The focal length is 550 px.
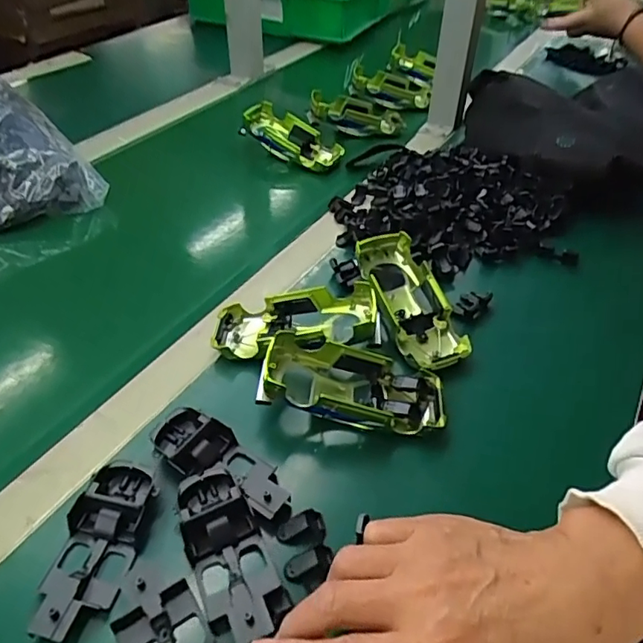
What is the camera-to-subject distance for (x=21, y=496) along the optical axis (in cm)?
34.9

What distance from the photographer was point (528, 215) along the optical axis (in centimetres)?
58.1

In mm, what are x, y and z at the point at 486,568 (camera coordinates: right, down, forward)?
(76, 114, 253)

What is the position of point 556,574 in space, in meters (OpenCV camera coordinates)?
(0.107, 0.115, 0.250)

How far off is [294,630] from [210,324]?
0.849ft

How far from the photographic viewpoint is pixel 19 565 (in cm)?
33.1

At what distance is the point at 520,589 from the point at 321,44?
3.633 feet

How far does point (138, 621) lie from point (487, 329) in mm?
345

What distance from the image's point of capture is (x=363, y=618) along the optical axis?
0.815 feet

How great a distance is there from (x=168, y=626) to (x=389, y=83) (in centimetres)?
77.1

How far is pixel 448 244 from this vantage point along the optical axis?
20.31 inches

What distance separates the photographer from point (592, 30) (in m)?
0.997

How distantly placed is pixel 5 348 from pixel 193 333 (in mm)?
838

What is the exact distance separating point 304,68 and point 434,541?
1127 millimetres

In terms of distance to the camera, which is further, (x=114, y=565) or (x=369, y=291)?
(x=369, y=291)

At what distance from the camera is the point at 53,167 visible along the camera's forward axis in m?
0.588

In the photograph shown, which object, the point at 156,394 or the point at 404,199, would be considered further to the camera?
the point at 404,199

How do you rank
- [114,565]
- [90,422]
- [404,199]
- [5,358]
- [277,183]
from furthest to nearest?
[5,358], [277,183], [404,199], [90,422], [114,565]

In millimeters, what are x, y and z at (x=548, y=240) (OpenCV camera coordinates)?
(231, -83, 556)

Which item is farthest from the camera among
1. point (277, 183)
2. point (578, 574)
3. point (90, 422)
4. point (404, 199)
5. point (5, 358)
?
point (5, 358)

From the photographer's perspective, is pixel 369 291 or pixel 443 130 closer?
pixel 369 291

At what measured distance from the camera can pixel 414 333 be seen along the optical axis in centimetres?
45.4

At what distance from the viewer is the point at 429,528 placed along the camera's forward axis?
0.904 feet
